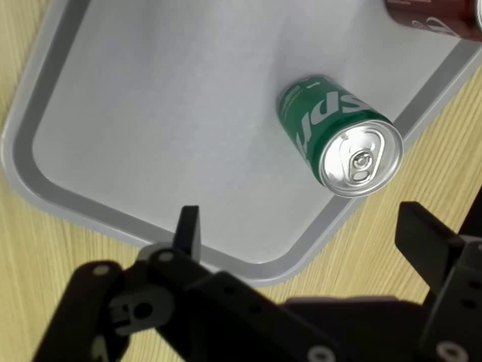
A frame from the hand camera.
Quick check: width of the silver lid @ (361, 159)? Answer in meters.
0.053 m
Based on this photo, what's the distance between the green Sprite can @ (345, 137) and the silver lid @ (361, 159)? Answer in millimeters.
18 mm
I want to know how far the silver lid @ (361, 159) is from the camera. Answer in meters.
0.225 m
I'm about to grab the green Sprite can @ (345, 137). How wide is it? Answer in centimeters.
5.2 cm
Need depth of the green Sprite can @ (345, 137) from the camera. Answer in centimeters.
21.9 cm
